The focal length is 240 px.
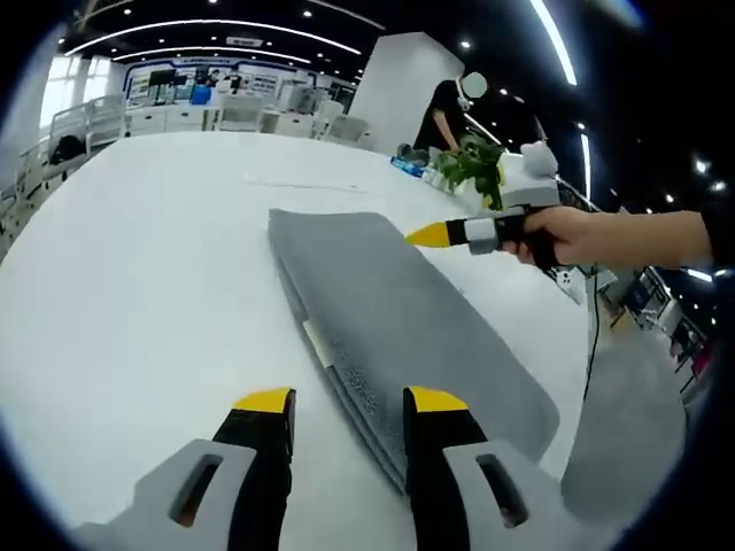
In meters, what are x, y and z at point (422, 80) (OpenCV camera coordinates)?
(0.763, -2.526, 2.268)

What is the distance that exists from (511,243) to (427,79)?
3.275 meters

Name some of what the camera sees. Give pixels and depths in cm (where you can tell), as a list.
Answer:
- white table (138, 286)
- green plant (471, 172): 71.5 cm

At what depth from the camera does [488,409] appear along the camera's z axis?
6.47 inches

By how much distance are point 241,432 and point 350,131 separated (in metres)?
3.106

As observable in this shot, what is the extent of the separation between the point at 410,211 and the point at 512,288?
273mm

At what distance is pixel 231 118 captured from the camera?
188.3cm

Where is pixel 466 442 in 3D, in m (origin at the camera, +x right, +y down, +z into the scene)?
(0.035, 0.054, 0.062)

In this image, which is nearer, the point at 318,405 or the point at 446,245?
the point at 318,405

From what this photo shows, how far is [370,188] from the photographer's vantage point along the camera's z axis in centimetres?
55.9

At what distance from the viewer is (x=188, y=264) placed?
0.185 meters

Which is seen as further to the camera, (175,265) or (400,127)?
(400,127)

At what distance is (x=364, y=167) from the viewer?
75.2cm

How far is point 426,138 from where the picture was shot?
1.547 m

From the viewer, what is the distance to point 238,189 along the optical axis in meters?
0.334

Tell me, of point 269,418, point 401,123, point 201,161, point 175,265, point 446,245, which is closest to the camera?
point 269,418

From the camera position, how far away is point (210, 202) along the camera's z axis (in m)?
0.280

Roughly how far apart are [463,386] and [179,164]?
0.593 meters
